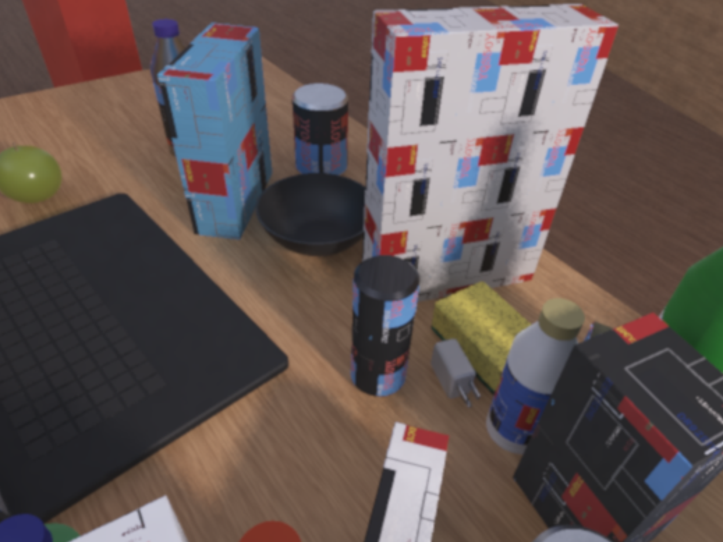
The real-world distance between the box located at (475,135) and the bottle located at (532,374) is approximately 20.9 cm.
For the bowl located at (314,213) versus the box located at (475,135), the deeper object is the bowl.
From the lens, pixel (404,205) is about 49.5 cm away.
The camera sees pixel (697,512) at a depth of 42.3 cm.
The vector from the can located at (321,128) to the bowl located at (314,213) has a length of 11.3 cm.
